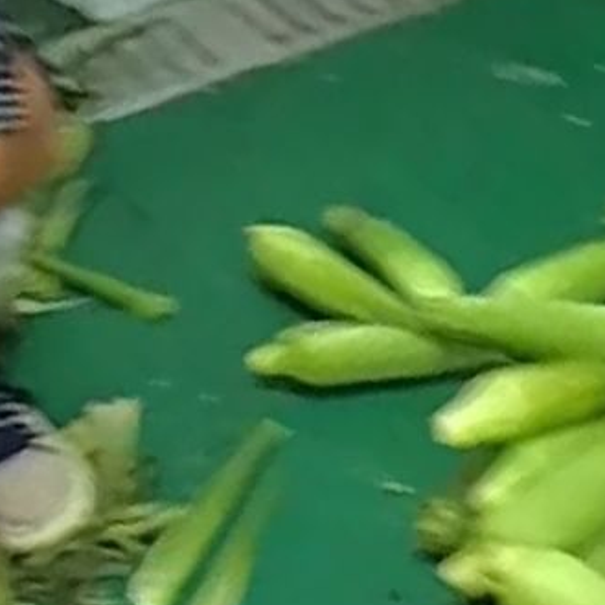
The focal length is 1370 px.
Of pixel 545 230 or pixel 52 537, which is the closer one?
pixel 52 537

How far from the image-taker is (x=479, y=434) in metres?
1.080

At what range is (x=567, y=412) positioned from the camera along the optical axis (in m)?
1.090

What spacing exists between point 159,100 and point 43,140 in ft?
2.662

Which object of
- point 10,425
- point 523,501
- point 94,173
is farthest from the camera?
point 94,173

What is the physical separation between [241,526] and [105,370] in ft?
1.056

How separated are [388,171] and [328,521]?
77.2 centimetres

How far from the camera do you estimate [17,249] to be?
4.905 feet

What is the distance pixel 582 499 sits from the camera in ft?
3.438

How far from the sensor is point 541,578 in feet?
2.962

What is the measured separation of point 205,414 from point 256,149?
0.596 m

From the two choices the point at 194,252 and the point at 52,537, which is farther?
the point at 194,252

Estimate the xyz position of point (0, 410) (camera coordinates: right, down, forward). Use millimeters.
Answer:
(-261, 95, 1200)

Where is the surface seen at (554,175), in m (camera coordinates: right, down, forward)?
(0.343, -0.173, 1.858)

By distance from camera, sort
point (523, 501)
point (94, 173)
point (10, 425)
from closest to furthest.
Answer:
point (523, 501) → point (10, 425) → point (94, 173)

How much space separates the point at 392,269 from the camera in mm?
1386

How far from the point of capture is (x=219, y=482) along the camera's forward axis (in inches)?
48.32

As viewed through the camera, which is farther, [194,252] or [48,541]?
[194,252]

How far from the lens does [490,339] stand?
1300 millimetres

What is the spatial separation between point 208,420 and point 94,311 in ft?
0.773

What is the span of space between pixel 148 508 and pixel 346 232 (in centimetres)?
36.8

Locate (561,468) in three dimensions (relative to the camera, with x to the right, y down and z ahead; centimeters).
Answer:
(20.5, 13.1, 107.0)

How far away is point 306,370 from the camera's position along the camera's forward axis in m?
1.299
